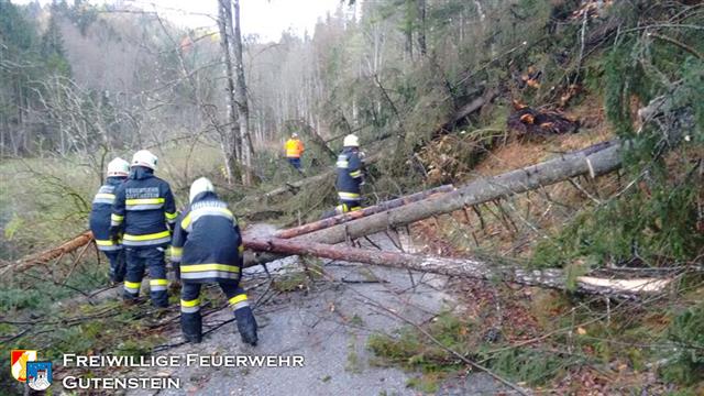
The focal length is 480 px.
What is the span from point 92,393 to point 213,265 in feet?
4.02

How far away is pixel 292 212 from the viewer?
31.1 feet

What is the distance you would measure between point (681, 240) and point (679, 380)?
83cm

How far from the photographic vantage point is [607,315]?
3293 mm

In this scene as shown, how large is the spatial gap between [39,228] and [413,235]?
5.70 m

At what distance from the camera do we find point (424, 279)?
5.45 m

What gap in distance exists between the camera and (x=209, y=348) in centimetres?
411

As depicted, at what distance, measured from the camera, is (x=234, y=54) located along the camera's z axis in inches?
448

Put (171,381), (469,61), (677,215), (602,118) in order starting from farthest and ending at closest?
1. (469,61)
2. (602,118)
3. (171,381)
4. (677,215)

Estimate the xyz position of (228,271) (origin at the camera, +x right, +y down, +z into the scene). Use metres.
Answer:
(-1.03, 0.61, 4.01)

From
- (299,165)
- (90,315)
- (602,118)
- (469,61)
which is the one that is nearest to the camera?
(90,315)

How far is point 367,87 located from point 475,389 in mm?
7850

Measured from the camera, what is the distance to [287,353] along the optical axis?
3.97 m

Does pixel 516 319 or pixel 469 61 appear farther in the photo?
pixel 469 61

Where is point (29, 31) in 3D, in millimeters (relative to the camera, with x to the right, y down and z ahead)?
(-23025, -11885, 34375)

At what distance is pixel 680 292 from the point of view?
3.09m

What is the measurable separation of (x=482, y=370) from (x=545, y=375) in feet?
1.37

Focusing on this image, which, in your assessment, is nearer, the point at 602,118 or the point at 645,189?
the point at 645,189

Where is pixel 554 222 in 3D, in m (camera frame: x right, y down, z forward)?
(2.21, 0.27, 5.25)

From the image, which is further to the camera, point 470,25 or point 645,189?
point 470,25

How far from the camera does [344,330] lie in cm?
430

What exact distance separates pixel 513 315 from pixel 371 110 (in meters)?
7.01

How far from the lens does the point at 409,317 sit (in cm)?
445
